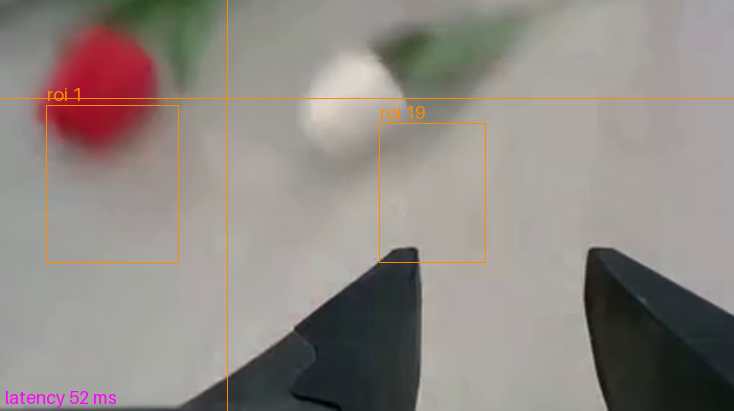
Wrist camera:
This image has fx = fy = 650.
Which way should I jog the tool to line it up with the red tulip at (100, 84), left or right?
Left.
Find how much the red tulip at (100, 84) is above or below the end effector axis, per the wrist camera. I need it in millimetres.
4 mm up.
